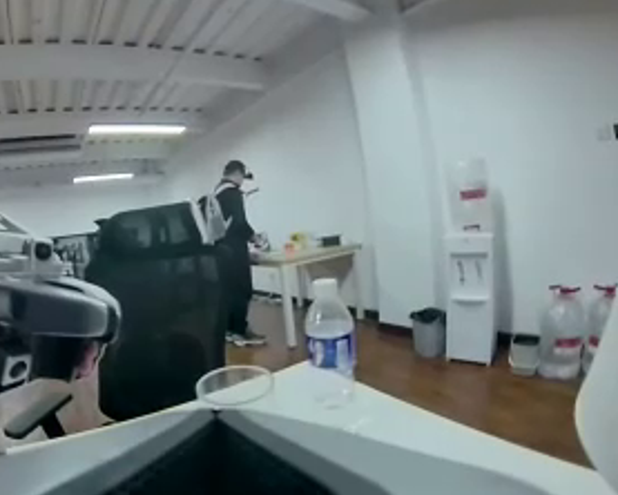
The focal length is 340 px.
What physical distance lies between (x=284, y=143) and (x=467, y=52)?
2109mm

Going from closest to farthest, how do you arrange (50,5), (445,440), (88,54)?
(445,440) < (50,5) < (88,54)

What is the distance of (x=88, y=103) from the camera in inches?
142.84

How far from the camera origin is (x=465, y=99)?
7.553ft

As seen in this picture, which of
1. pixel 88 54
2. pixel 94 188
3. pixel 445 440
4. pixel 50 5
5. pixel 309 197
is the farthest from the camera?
pixel 94 188

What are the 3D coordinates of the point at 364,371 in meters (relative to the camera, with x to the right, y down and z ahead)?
(0.401, 0.839, 2.276)

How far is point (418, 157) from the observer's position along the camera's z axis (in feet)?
8.153

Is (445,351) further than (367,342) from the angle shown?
No

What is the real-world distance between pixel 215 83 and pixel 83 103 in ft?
6.448

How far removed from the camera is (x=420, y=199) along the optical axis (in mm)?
2526

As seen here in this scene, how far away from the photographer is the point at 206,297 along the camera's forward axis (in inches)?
39.23

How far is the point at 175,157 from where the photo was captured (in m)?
4.979

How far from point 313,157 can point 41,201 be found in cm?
394.5

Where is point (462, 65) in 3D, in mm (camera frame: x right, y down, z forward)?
(1151, -1272, 2253)

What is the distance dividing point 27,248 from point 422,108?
2.742m

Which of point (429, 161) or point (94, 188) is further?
point (94, 188)

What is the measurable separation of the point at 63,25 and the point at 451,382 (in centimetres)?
399.3

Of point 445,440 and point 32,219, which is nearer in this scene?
point 445,440

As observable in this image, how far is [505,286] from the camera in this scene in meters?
2.312

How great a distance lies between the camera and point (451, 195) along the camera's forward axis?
2.173 meters

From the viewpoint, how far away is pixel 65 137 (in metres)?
3.977

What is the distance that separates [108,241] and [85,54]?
8.794ft

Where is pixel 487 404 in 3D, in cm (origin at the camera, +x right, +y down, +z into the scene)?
(99.7, 83.1, 171.8)
